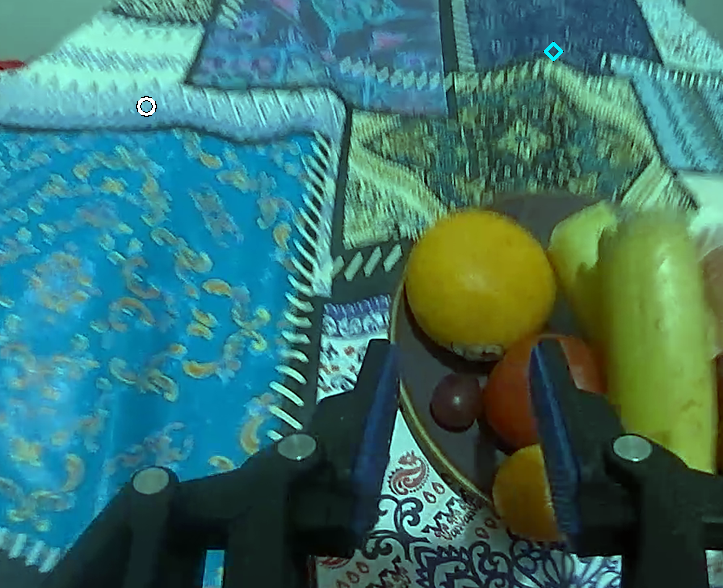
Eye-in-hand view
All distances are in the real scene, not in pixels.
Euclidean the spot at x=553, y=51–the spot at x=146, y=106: 0.314 meters.
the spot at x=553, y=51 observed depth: 0.346 meters.
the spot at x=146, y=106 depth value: 0.290 meters.
